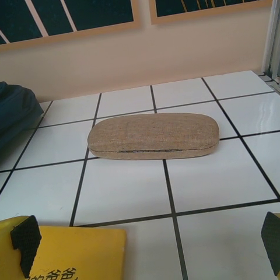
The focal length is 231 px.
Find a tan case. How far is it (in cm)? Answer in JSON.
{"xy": [153, 135], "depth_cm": 27.4}
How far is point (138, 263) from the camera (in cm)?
18.5
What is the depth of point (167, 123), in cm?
28.4
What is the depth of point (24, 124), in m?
0.334
